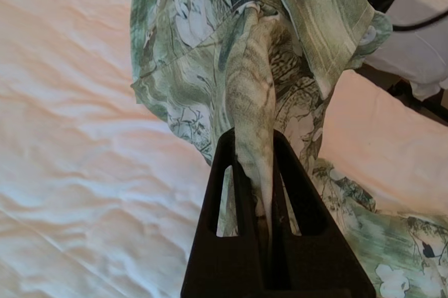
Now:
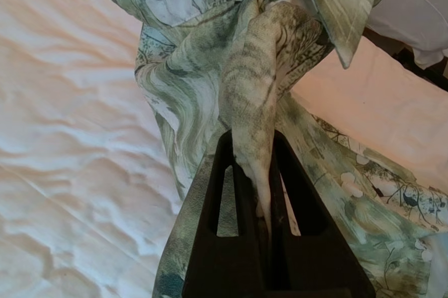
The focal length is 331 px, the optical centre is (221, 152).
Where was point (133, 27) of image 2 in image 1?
hidden
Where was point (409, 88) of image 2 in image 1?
[412, 127]
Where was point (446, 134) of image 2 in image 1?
out of view
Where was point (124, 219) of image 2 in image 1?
[139, 272]
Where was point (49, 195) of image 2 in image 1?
[64, 249]
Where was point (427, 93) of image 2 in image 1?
[430, 131]
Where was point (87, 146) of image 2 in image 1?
[102, 198]
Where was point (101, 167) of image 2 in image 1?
[115, 218]
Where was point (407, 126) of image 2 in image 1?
[413, 165]
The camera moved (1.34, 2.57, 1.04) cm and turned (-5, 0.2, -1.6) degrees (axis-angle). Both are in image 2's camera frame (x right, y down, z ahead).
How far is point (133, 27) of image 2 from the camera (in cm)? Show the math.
In image 1: hidden, so can't triangulate
Estimated depth ≈ 50.7 cm
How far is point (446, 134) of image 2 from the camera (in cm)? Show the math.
In image 1: out of view, so can't triangulate
Estimated depth ≈ 55.1 cm
